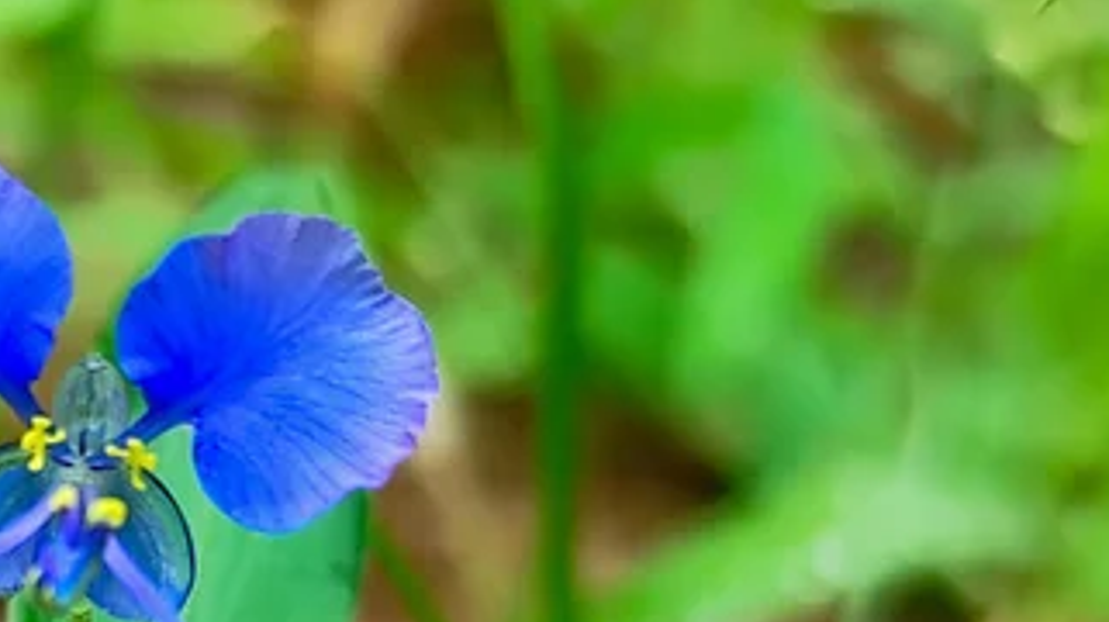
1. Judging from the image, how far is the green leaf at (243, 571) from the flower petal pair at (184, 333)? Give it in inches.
Looks like 1.4 inches.
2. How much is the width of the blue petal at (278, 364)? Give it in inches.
Approximately 0.4 inches.
